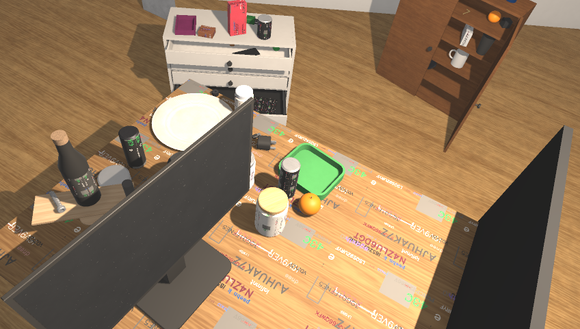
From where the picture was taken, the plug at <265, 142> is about 126 centimetres away.
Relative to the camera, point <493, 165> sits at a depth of 244 centimetres.
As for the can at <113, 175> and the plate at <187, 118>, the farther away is the plate.
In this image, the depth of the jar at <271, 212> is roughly 100 centimetres.
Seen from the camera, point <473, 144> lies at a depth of 254 centimetres.
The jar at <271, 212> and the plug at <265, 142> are 32 centimetres apart.
